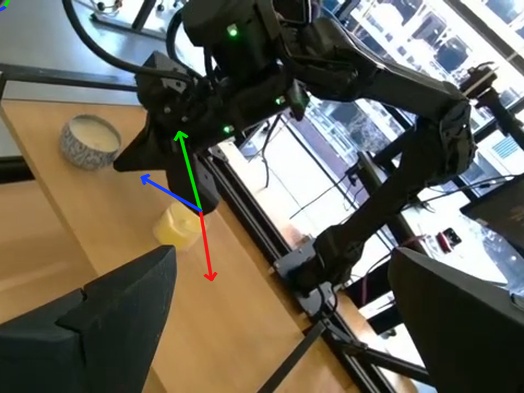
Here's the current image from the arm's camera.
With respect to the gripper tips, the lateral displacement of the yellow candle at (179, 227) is 86 mm to the left.
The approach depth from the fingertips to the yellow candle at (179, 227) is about 251 mm.
